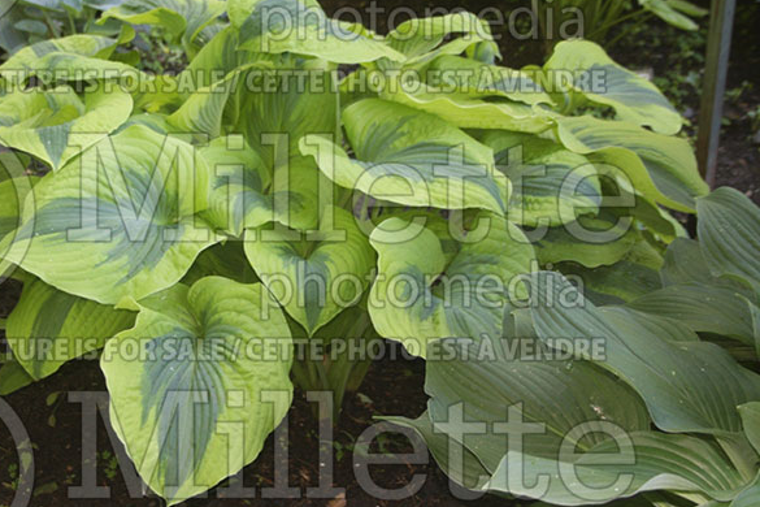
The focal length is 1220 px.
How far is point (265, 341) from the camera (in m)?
1.199
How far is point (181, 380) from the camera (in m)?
1.169
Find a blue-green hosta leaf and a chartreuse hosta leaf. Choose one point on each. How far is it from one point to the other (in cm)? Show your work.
Blue-green hosta leaf: pixel (621, 469), depth ≈ 108.3 cm
Chartreuse hosta leaf: pixel (199, 384), depth ≈ 117.2 cm
Offset across the image ≈ 38.3 cm
Depth offset = 117.2 - 108.3 = 8.9 cm
Total distance = √(offset across the image² + depth offset²) = √(38.3² + 8.9²) = 39.3 cm
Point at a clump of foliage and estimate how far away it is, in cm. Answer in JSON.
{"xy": [237, 220], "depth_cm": 123.2}
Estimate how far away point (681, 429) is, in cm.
108.5
